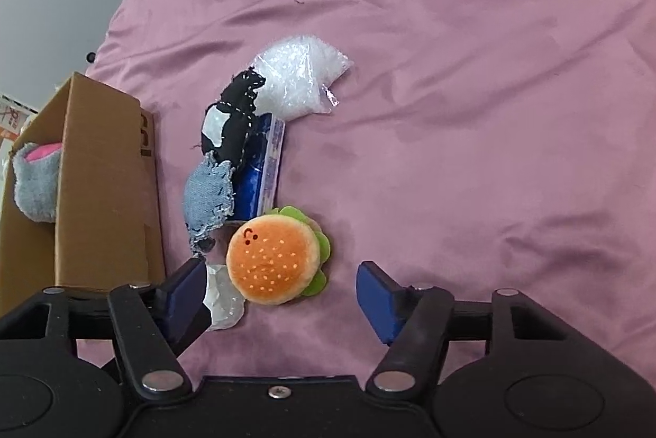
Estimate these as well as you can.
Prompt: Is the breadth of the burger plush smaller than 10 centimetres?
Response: Yes.

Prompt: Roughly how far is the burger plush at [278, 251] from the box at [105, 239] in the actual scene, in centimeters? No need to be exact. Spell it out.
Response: Thirteen centimetres.

